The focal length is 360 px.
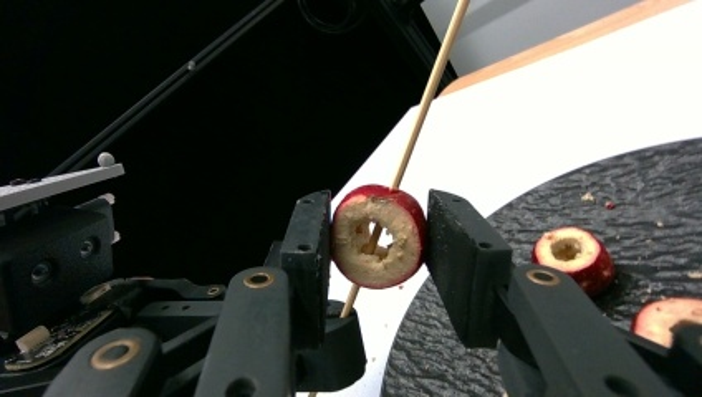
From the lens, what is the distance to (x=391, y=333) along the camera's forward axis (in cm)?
23.4

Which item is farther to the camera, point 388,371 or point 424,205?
point 424,205

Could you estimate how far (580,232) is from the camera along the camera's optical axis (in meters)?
0.155

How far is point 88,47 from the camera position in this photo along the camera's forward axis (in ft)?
3.437

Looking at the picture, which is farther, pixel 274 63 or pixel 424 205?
pixel 274 63

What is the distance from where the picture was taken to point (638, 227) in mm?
156

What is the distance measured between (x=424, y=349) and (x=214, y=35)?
1315 millimetres

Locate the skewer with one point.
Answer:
(426, 100)

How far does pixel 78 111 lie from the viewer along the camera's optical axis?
40.72 inches

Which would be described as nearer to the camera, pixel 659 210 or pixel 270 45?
pixel 659 210

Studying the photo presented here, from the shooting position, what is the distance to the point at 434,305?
0.197 m

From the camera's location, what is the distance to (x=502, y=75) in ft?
1.439

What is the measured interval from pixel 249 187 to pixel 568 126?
1.152 meters

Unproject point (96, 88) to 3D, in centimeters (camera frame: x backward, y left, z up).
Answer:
(-105.6, 75.0, 32.5)

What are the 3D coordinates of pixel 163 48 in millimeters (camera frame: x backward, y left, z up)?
(-1142, 598, 478)

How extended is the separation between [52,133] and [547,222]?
1.264 metres

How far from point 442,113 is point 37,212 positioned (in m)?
0.443

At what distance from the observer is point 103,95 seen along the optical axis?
1063 millimetres
